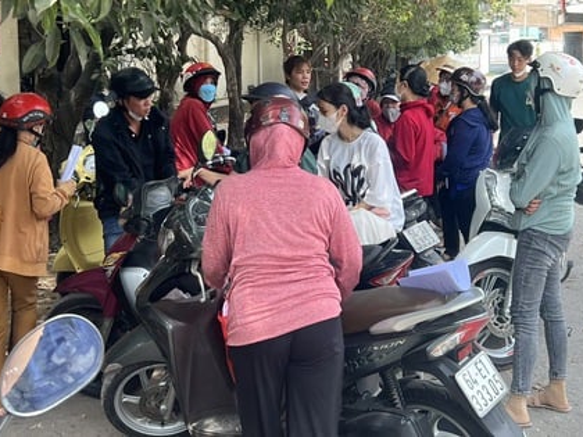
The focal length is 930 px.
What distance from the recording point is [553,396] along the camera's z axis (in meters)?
4.87

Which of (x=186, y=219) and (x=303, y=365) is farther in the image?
(x=186, y=219)

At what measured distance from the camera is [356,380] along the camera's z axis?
360cm

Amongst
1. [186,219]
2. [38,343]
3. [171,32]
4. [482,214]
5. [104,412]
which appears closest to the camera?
[38,343]

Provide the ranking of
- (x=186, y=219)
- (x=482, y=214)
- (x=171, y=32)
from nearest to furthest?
(x=186, y=219), (x=482, y=214), (x=171, y=32)

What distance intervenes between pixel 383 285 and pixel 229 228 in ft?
5.15

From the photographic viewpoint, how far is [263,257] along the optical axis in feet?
10.4

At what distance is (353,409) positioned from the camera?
3.63 m

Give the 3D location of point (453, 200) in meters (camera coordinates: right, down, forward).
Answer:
(1.26, -0.14, 7.26)

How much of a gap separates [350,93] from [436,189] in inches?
101

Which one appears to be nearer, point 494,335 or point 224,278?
point 224,278

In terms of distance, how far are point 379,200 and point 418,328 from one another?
168 cm

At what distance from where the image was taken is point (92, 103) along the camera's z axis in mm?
5409

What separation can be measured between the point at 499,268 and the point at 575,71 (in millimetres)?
1509

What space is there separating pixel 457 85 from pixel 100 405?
376 centimetres

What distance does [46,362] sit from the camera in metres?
3.17

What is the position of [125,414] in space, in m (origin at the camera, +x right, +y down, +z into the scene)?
(-0.81, 0.95, 4.51)

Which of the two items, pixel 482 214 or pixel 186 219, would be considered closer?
pixel 186 219

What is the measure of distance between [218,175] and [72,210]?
120 cm

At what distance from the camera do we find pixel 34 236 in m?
4.59

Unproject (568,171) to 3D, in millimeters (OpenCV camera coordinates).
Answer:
(1332, -227, 4475)

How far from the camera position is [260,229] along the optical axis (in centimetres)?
315

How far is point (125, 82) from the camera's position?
5.59 meters
